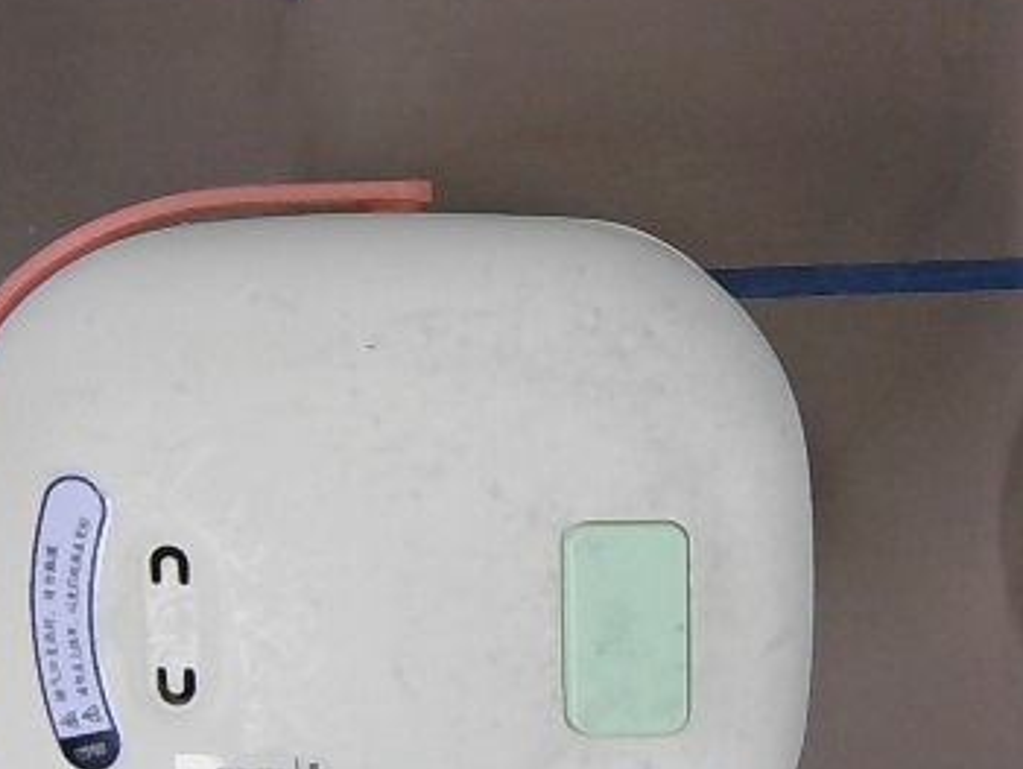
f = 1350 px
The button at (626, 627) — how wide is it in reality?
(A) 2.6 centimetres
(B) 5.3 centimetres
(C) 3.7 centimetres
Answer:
(A)
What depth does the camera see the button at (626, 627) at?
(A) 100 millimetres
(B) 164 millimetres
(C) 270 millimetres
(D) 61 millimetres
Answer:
(C)
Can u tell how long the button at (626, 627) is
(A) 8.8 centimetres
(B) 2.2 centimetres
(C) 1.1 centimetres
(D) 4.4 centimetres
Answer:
(D)
